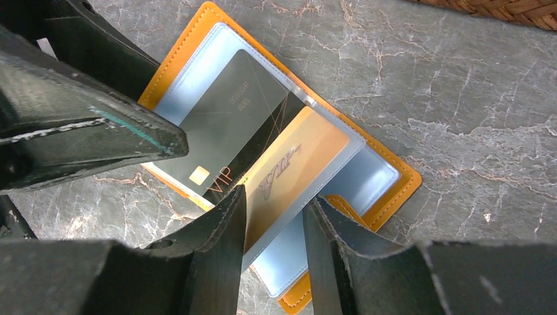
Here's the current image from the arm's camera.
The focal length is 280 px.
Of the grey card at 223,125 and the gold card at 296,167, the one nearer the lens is the gold card.
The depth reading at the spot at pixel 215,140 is 0.17 m.
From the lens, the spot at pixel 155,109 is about 0.16 m away.
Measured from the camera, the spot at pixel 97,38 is 0.15 m away.
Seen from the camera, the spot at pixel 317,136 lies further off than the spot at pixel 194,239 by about 0.06 m.
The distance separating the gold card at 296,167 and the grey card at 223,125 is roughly 0.05 m.
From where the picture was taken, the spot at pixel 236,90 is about 0.16 m away.
